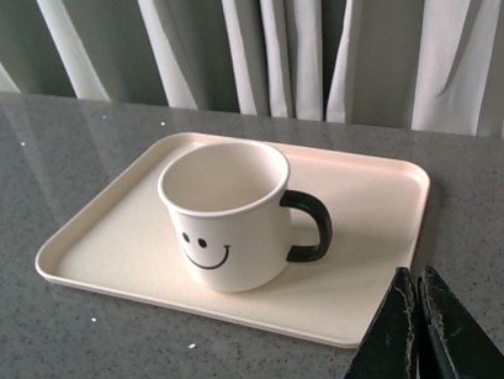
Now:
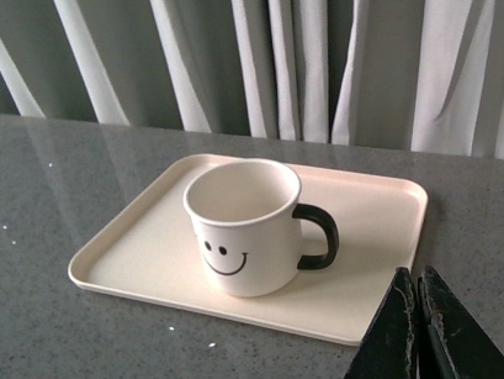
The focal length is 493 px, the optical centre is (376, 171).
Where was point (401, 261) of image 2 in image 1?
[400, 253]
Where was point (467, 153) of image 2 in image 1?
[472, 132]
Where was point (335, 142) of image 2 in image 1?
[330, 120]
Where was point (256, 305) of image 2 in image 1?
[241, 301]
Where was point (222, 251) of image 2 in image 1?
[201, 243]
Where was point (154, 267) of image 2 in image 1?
[131, 257]
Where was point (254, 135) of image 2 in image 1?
[243, 112]
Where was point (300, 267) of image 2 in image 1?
[289, 259]
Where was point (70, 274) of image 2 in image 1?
[38, 267]
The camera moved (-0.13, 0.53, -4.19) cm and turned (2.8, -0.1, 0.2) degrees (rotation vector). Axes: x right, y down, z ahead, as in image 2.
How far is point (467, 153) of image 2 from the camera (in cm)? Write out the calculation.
In image 1: (472, 132)
Lens distortion: small
With the camera's turn undone = (472, 132) rotated by (-2.8, 0.1, -0.2) degrees = (473, 156)
Disparity in x = 473 − 467 = 6 px, too small to triangulate
Estimated depth ≈ 61.6 cm
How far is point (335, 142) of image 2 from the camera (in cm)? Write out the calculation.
In image 1: (330, 120)
Lens distortion: small
With the camera's turn undone = (330, 120) rotated by (-2.8, 0.1, -0.2) degrees = (331, 144)
Disparity in x = 331 − 335 = -4 px, too small to triangulate
Estimated depth ≈ 65.4 cm
